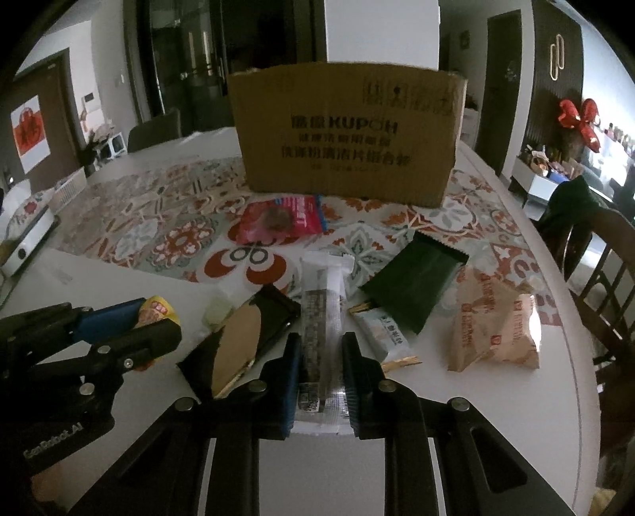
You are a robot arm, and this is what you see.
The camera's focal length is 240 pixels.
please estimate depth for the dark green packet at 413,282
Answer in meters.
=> 0.163m
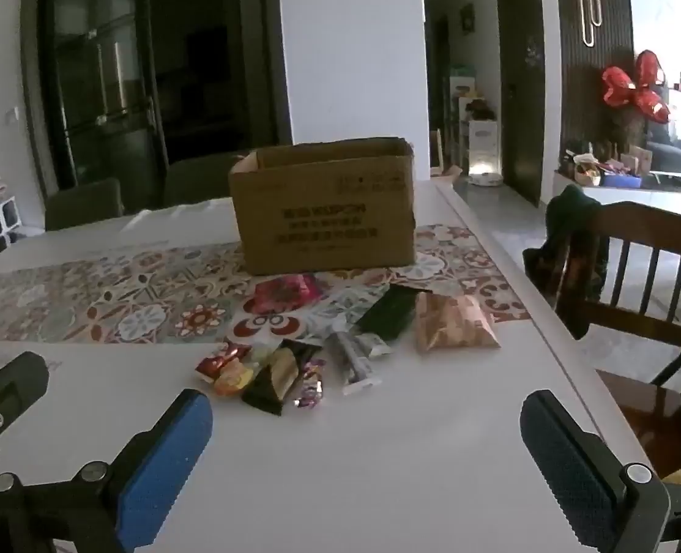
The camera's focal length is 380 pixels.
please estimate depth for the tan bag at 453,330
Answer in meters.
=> 0.330m
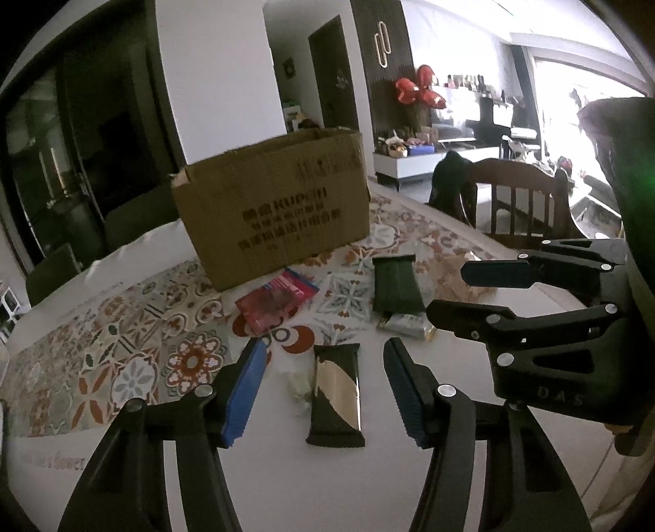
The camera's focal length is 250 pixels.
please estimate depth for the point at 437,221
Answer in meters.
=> 0.367m
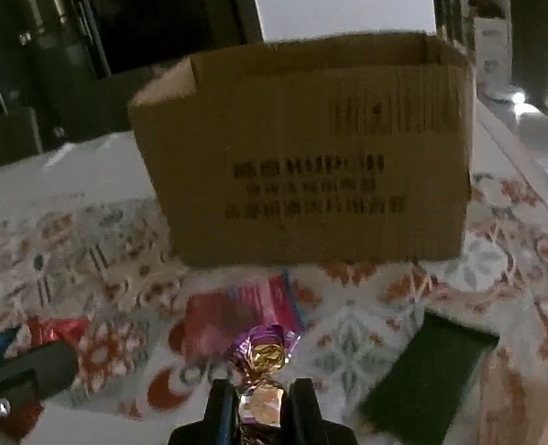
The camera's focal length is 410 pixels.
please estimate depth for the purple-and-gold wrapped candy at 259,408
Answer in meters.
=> 0.101m
